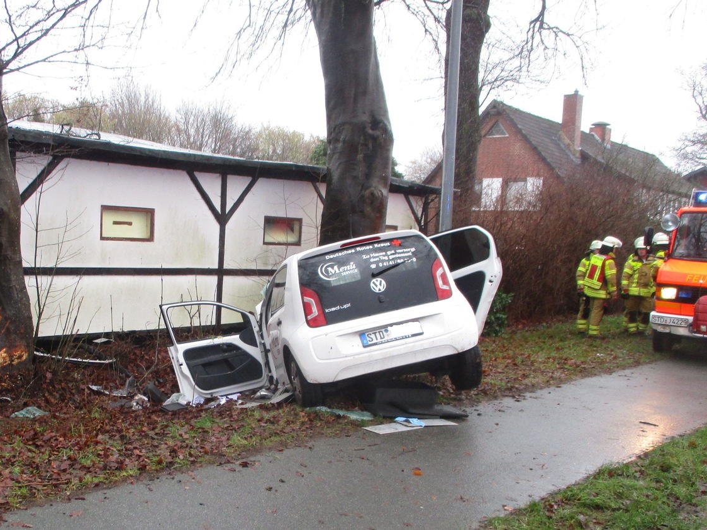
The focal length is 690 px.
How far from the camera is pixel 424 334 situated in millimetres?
6441

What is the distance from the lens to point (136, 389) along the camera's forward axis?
8477 millimetres

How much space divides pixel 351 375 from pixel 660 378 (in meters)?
4.88

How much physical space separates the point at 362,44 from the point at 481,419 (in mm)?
6288

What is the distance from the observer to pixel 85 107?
833 centimetres

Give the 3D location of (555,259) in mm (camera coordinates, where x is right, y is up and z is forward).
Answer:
(4345, 108, 14891)

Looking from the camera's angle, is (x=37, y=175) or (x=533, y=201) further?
(x=533, y=201)

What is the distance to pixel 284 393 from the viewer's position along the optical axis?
7.23 metres

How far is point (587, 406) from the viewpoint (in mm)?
7309

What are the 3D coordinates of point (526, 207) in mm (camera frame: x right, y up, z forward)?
(3714, 1231, 14906)

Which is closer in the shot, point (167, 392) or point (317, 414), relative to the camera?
point (317, 414)

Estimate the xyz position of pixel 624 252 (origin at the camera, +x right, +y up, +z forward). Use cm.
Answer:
(668, 31, 1705)

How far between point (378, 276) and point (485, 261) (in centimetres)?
182

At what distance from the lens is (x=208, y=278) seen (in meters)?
11.4

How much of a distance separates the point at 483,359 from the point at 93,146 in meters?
6.18

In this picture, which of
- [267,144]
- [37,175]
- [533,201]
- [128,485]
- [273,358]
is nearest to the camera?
[128,485]

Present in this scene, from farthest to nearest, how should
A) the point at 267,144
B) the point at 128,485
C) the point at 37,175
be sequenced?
1. the point at 267,144
2. the point at 37,175
3. the point at 128,485

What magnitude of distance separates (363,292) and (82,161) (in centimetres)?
520

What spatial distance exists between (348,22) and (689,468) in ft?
25.8

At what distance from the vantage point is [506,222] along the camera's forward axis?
1445 cm

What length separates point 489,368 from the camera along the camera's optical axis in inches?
364

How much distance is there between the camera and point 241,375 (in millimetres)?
8148
